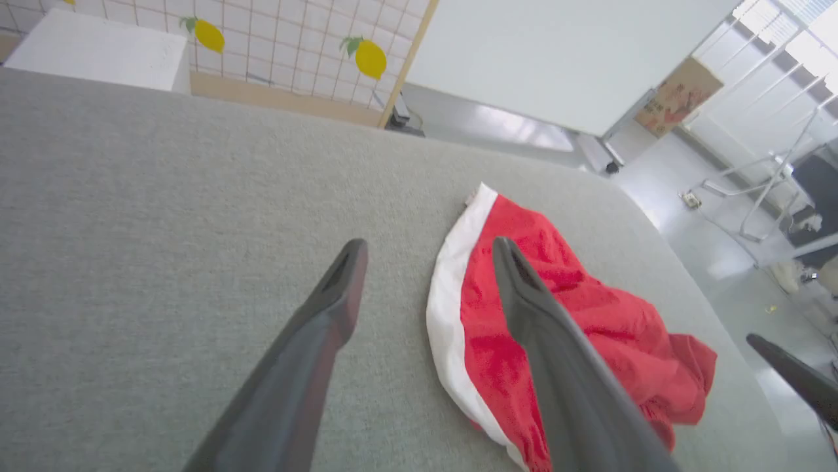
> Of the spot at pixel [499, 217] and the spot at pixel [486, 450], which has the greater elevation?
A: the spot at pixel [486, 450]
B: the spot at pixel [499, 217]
B
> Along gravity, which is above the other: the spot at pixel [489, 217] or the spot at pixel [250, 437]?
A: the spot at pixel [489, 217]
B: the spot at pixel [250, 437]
B
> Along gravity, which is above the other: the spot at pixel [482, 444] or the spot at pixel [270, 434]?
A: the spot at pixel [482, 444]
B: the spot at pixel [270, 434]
B
